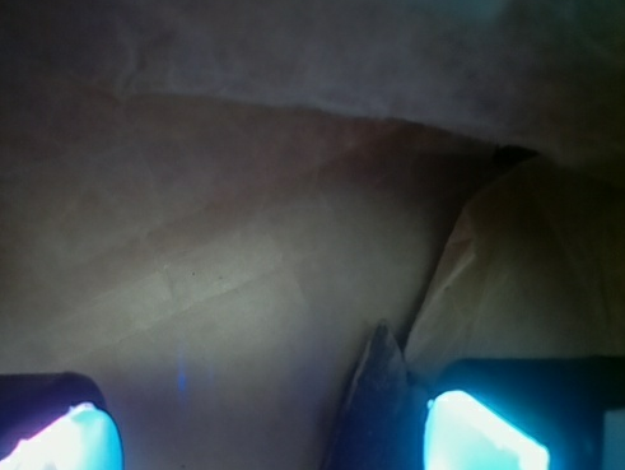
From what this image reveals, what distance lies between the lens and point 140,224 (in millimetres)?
102

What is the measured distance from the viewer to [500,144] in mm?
124

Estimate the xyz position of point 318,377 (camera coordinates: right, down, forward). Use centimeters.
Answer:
(0.2, 3.5, 10.3)

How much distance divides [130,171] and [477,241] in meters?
0.093

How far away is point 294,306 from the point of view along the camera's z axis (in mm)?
106

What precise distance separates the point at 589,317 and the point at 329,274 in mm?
72

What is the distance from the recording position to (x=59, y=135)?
0.105 metres

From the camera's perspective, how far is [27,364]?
92 millimetres

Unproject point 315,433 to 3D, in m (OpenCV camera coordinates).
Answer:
(0.001, 0.048, 0.101)

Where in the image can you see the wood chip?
[371,452]

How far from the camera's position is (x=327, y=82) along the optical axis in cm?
11.8

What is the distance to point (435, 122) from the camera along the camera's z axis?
0.122 metres

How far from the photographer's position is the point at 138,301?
10.0 centimetres

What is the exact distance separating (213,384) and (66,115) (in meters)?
0.081

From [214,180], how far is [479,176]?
7.2 cm
